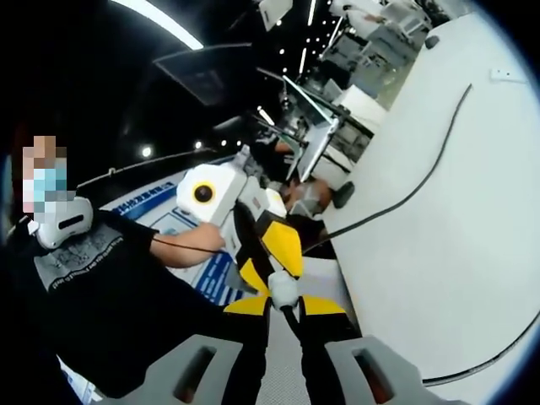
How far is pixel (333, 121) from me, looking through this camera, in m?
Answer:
The camera sees pixel (333, 121) at a depth of 0.545 m.
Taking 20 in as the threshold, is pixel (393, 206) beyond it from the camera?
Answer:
No.
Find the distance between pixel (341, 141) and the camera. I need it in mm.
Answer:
The camera is separated from pixel (341, 141) by 2488 mm.
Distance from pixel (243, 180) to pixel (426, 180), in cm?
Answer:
The straight-line distance between pixel (426, 180) and pixel (243, 180) is 32.2 cm.
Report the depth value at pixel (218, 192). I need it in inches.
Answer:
The depth of pixel (218, 192) is 7.6 in.
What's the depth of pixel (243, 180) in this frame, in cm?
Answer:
The camera sees pixel (243, 180) at a depth of 20.3 cm.
